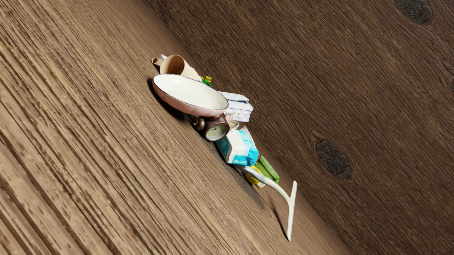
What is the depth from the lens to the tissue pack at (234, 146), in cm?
93.1
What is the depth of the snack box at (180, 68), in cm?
116.7
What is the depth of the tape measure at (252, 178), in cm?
99.1
